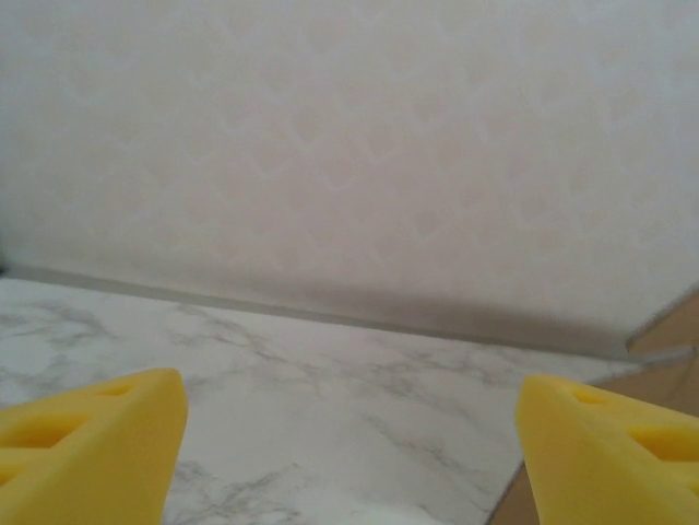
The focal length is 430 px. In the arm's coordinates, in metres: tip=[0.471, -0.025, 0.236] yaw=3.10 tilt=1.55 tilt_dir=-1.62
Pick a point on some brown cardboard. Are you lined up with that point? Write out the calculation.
Brown cardboard: pixel (666, 385)
Going straight down, the gripper lands: below the image
Gap right in the image: about 0.130 m
Gap up in the image: about 0.052 m
Image right, in the arm's axes = (cos(yaw), sin(yaw)) = (cos(3.10), sin(3.10)) = (-0.999, 0.042)
Image up, in the arm's axes = (-sin(yaw), cos(yaw)) = (-0.042, -0.999)
Move = gap right * image right + gap up * image up = 0.130 * (-0.999, 0.042) + 0.052 * (-0.042, -0.999) = (-0.132, -0.046) m
New position = tip + move = (0.471, -0.025) + (-0.132, -0.046) = (0.339, -0.071) m
Length of the move = sqrt((-0.132)^2 + (-0.046)^2) = 0.140 m
Lined up (within 0.02 m)? 0.140 >= 0.02, so no
